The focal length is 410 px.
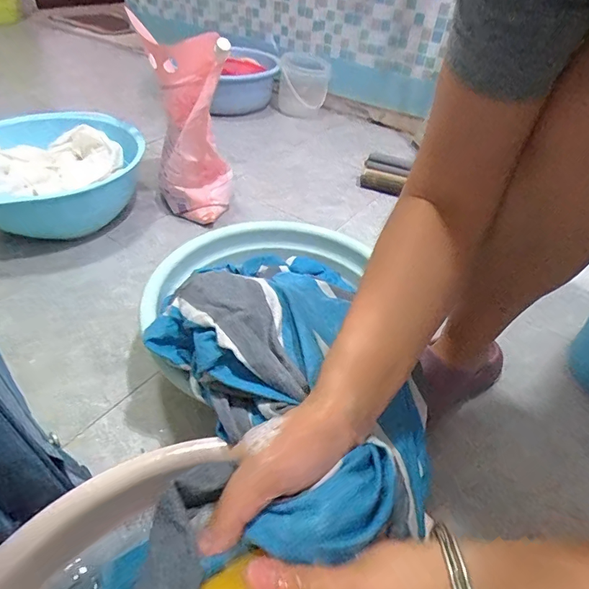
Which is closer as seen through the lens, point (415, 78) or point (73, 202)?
point (73, 202)

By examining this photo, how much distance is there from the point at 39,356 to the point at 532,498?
676 millimetres

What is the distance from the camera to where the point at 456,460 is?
1.612 feet

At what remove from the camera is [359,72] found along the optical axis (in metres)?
1.28

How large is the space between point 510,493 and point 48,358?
0.63 m

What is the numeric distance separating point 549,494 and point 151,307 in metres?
0.54

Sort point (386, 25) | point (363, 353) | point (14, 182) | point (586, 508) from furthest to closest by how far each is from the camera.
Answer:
point (386, 25), point (14, 182), point (586, 508), point (363, 353)

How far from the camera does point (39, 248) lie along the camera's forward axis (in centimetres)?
77.3

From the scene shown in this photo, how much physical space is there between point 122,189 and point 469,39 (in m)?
0.68

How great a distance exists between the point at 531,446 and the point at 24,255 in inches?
34.75

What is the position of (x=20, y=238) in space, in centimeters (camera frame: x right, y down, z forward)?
(-51.5, -10.4, 77.6)

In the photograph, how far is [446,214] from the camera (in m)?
0.32

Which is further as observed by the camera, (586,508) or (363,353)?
(586,508)

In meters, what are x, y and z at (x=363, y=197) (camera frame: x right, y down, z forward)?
(0.163, -0.226, 0.970)

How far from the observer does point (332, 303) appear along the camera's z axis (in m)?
0.47

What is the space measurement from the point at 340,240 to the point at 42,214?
506 mm

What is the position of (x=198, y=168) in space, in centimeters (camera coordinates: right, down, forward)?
(-18.2, -23.8, 78.5)

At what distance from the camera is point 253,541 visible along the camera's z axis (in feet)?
0.69

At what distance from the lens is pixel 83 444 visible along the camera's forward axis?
49.1 cm

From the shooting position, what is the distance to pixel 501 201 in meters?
0.33

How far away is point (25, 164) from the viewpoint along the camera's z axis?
0.82 m

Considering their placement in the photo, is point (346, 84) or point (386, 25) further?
point (346, 84)

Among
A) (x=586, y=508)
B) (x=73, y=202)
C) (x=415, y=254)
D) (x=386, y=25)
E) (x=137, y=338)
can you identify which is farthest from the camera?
(x=386, y=25)
